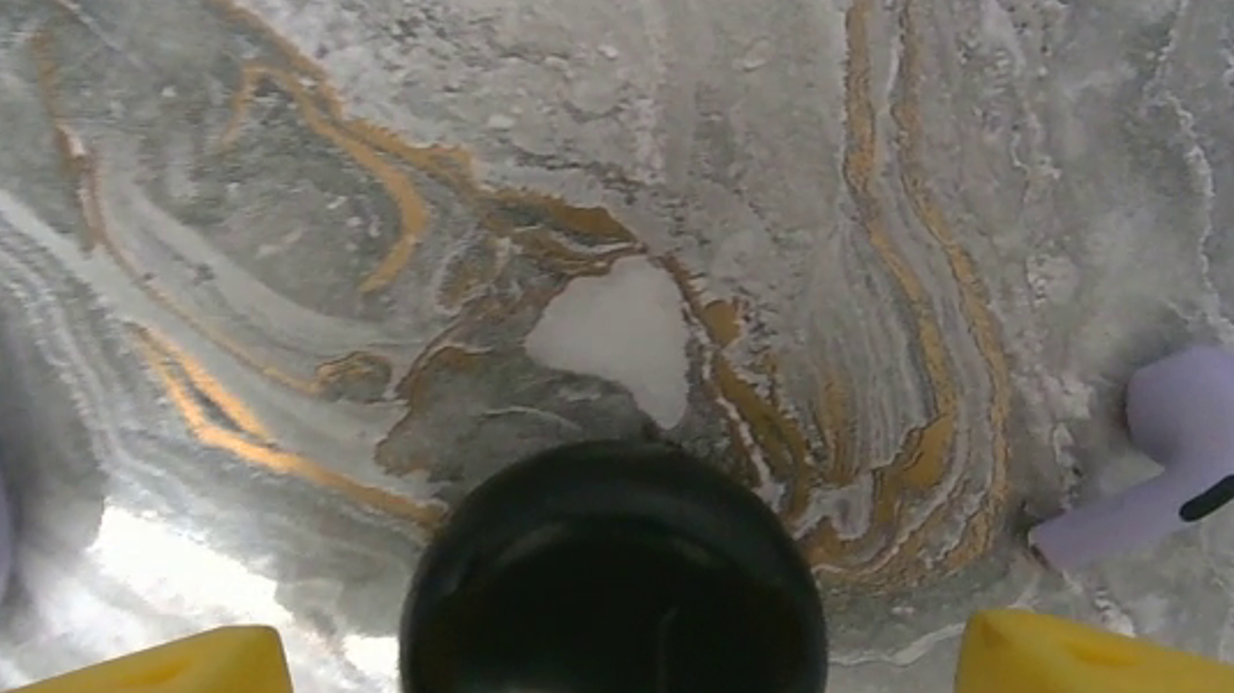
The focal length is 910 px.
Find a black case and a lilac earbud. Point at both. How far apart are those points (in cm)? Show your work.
Black case: pixel (611, 677), depth ≈ 9.5 cm
Lilac earbud: pixel (1165, 460), depth ≈ 10.7 cm
Gap across the image ≈ 7.0 cm
Depth gap = 10.7 − 9.5 = 1.2 cm
Distance = √(gap across the image² + depth gap²) = √(7.0² + 1.2²) = 7.1 cm
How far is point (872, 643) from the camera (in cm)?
11.7
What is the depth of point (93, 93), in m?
0.107
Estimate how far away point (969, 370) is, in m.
0.112
